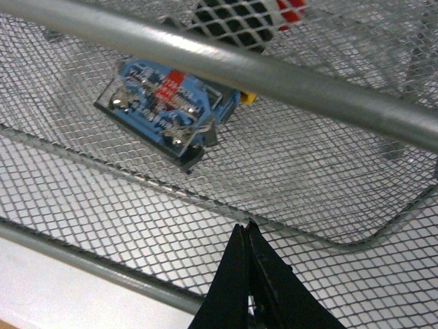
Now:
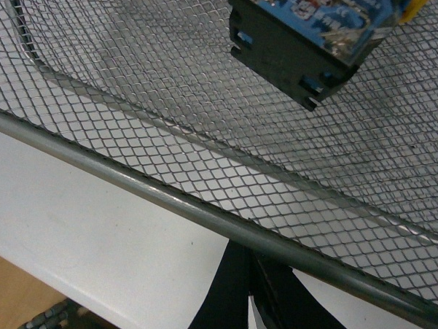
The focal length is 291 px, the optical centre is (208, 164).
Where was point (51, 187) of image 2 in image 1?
hidden
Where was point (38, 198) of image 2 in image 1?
out of view
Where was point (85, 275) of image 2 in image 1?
[43, 309]
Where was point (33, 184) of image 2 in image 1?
out of view
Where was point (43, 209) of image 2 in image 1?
[2, 250]
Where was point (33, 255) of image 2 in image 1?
out of view
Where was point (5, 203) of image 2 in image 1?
out of view
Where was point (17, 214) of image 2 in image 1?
out of view
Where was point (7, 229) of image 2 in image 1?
out of view
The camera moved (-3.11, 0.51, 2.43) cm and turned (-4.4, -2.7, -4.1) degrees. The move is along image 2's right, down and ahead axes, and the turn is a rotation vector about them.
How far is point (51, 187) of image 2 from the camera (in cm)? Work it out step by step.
Same point in image 1: hidden, so can't triangulate
Depth by eye ≈ 19.2 cm
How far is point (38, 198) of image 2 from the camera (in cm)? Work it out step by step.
Same point in image 1: out of view, so can't triangulate
Depth by eye ≈ 19.2 cm
